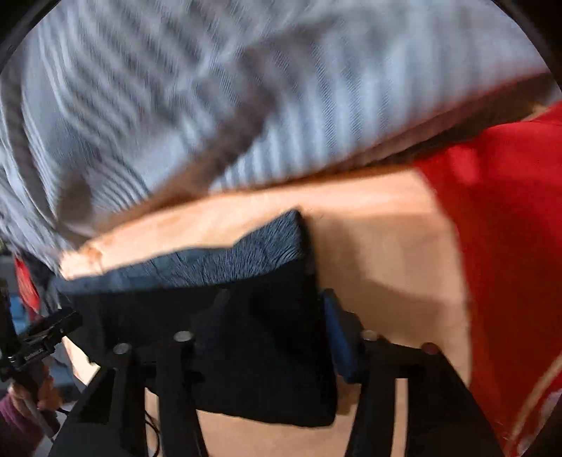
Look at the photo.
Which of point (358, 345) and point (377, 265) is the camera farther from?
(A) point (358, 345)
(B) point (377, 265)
B
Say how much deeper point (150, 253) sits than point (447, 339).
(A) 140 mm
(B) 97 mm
B
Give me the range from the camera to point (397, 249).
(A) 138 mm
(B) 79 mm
A
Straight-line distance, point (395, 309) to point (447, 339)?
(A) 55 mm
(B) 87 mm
A
